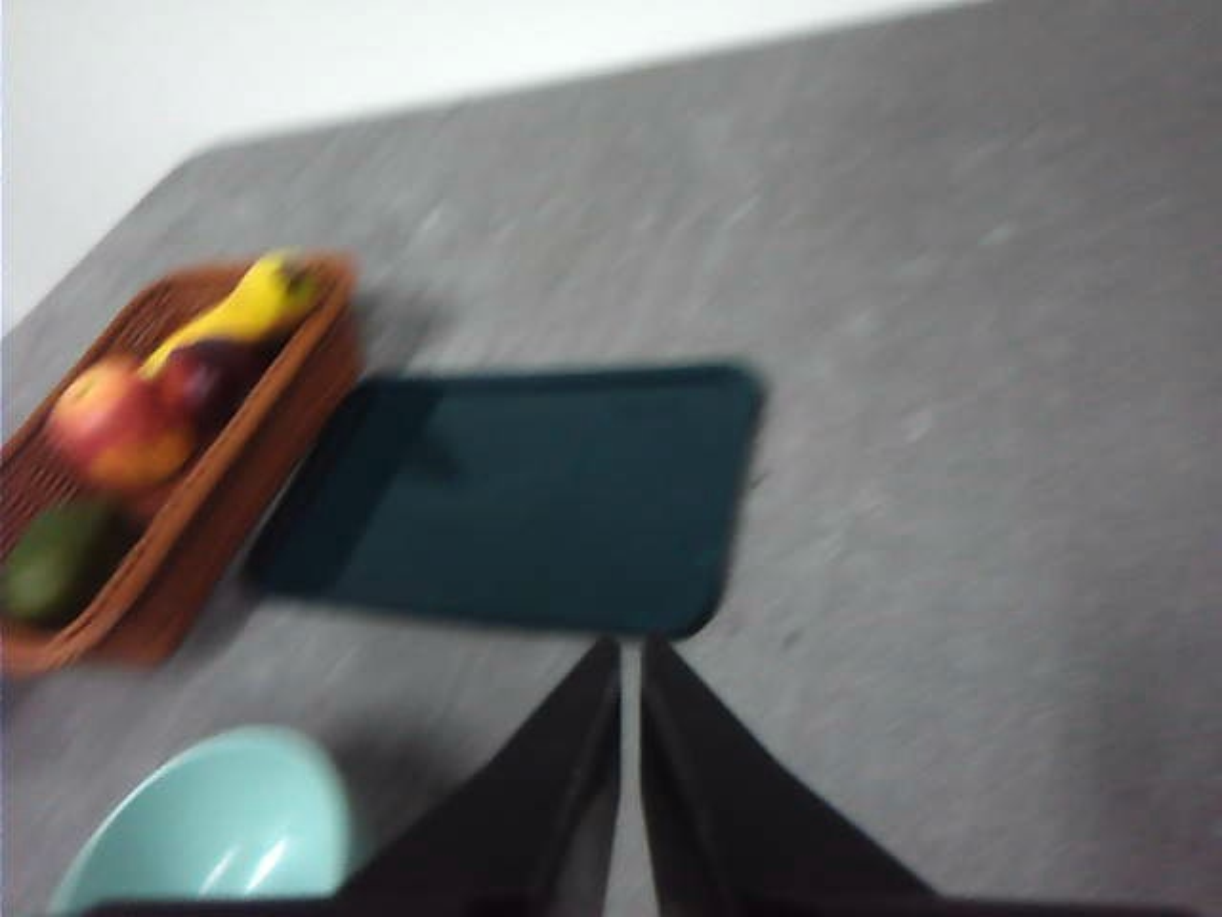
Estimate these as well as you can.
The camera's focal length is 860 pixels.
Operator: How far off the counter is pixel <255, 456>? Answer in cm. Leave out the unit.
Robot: 3.4
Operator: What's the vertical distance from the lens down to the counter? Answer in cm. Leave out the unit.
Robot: 31.0
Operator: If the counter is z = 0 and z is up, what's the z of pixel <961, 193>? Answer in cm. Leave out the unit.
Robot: 0.0
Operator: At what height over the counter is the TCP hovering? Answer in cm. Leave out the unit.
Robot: 20.3
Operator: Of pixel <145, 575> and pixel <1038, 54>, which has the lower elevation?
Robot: pixel <1038, 54>
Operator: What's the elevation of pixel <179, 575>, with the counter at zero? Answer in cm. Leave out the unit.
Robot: 3.0
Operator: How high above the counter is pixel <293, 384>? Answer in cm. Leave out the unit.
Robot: 4.7
